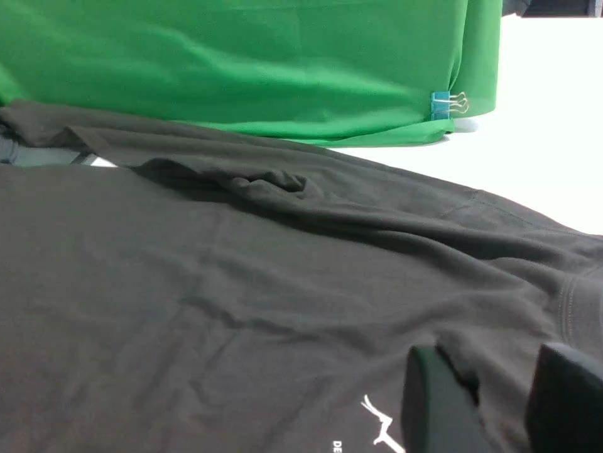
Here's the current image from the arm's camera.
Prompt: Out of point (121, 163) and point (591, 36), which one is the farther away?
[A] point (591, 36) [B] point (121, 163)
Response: [A]

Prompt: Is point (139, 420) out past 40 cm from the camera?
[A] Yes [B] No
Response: [B]

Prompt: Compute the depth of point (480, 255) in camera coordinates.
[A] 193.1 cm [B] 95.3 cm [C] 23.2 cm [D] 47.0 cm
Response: [D]

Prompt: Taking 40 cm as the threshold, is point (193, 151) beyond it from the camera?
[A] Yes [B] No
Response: [A]

